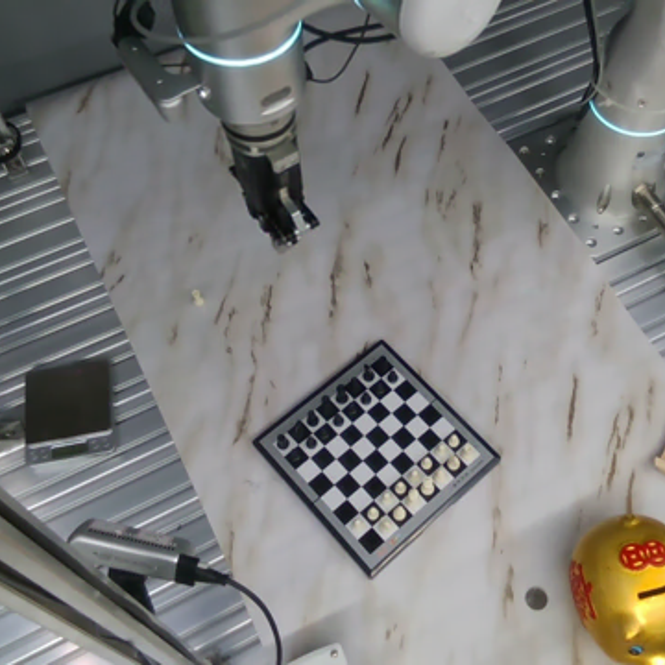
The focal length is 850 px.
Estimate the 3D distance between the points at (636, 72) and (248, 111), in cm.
49.5
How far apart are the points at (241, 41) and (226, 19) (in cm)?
2.4
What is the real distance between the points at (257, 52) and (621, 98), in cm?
52.6
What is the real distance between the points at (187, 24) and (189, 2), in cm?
2.8
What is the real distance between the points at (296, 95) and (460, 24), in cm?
17.4
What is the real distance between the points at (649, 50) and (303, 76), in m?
0.43
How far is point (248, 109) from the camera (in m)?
0.73
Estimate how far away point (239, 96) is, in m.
0.71
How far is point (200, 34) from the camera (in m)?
0.66
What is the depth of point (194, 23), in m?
0.65
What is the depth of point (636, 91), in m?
1.02
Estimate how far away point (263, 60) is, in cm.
68.9
